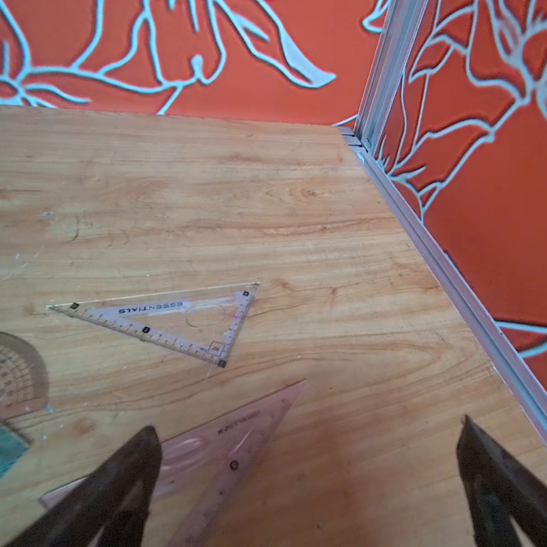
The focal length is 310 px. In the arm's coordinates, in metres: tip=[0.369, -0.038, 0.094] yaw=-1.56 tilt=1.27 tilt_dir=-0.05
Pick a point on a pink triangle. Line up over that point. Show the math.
Pink triangle: pixel (223, 455)
Where the gripper would land: (280, 500)
Offset right in the picture: about -0.031 m
Offset up in the picture: about 0.017 m
Picture right, in the arm's axes = (cos(yaw), sin(yaw)) = (cos(-1.56), sin(-1.56)) = (0.011, -1.000)
Picture up, in the arm's axes = (-sin(yaw), cos(yaw)) = (1.000, 0.011)
Move = offset right * picture right + offset up * picture up = -0.031 * (0.011, -1.000) + 0.017 * (1.000, 0.011) = (0.017, 0.031) m
Target = tip + move = (0.369, -0.038) + (0.017, 0.031) = (0.386, -0.007) m
Length of the move = sqrt(0.017^2 + 0.031^2) = 0.035 m
Lined up before moving (within 0.02 m)? 0.035 >= 0.02, so no
